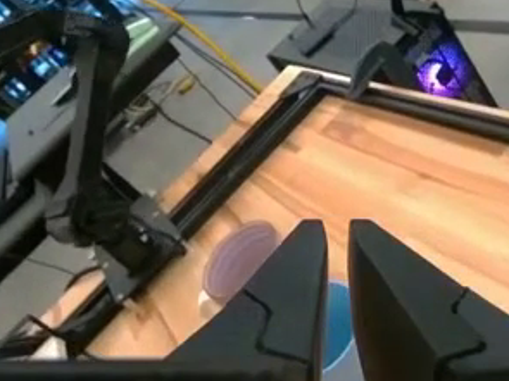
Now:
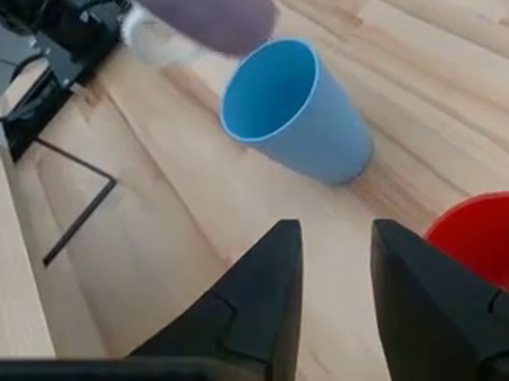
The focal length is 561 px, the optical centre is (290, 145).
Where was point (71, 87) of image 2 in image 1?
[124, 301]
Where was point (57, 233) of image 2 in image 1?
out of view
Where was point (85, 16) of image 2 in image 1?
[145, 237]
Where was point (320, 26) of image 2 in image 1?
hidden
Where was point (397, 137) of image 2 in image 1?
hidden
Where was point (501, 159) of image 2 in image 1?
out of view
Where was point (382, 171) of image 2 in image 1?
out of view
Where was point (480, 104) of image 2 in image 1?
out of view
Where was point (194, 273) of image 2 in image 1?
out of view
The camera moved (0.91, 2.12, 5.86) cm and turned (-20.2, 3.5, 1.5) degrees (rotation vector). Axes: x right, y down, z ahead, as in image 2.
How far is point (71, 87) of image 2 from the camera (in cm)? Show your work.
Match in image 1: (124, 301)
Lens distortion: small
With the camera's turn undone = (124, 301) rotated by (20.2, -3.5, -1.5) degrees = (94, 105)
Parallax in x = 94 - 71 = 23 px
Pixels from centre = 94 - 290 = -196 px
Depth = (focal length × move right - pixels from centre × move ahead) / parallax = (561 × 0.91 - (-196) × 5.86) / 23 = (510.51 - (-1148.56)) / 23 = 1659.07 / 23 = 72.1 cm
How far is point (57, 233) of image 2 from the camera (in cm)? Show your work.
Match in image 1: out of view, so can't triangulate
Estimated depth ≈ 61.3 cm
